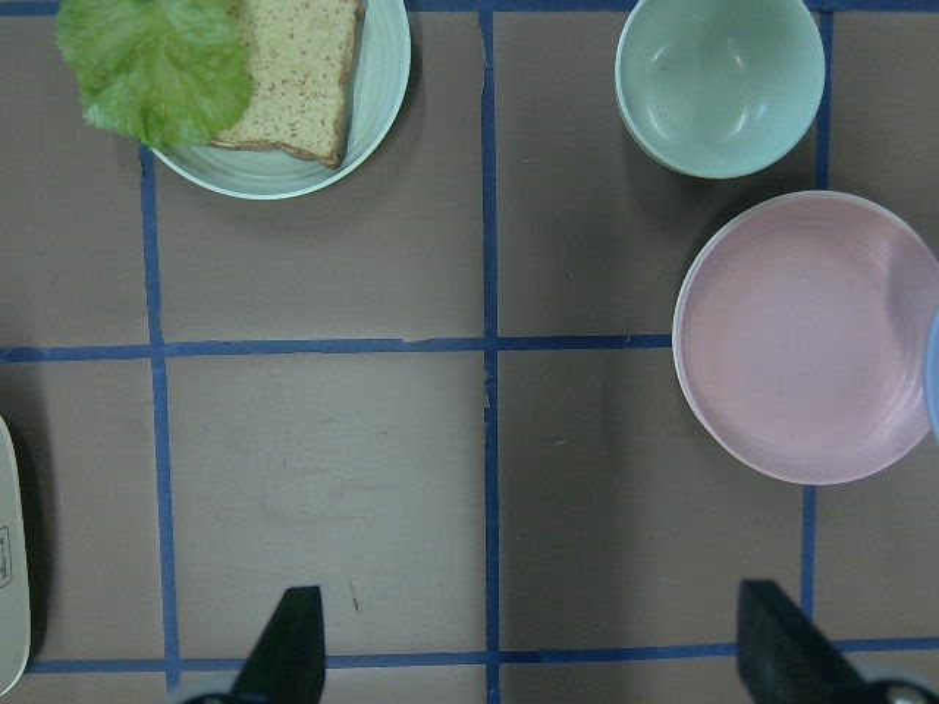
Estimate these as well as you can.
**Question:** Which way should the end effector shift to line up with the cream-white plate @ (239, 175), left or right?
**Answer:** left

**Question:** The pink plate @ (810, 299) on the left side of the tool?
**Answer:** no

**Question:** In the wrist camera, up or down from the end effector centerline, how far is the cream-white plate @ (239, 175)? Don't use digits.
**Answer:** up: fifteen centimetres

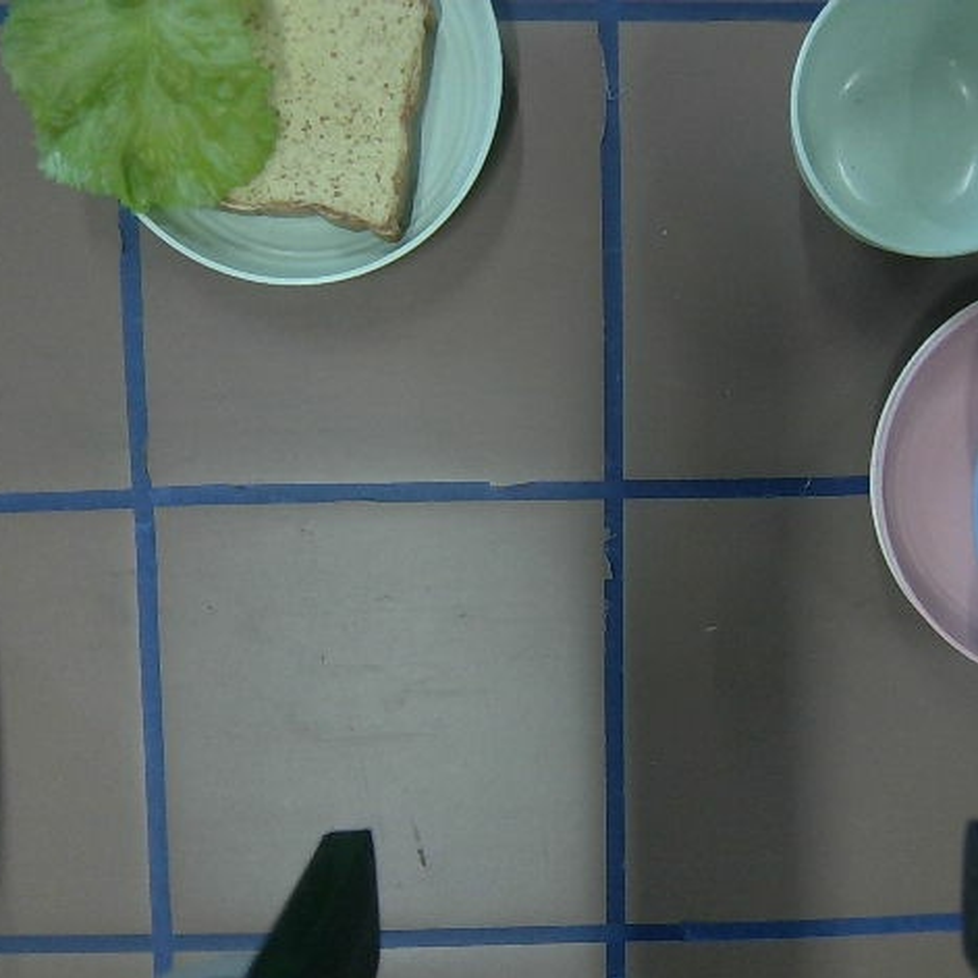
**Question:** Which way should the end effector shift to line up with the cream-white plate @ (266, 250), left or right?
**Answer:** left

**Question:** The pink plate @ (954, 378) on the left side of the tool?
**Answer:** no

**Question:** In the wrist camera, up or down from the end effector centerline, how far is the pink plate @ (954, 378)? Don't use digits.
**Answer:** up: eight centimetres

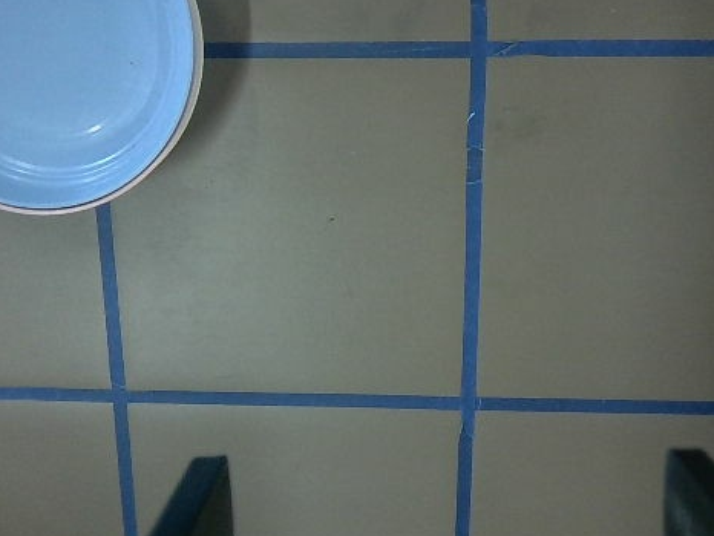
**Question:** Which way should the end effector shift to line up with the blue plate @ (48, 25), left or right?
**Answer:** left

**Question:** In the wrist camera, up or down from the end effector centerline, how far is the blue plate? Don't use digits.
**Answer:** up: fourteen centimetres

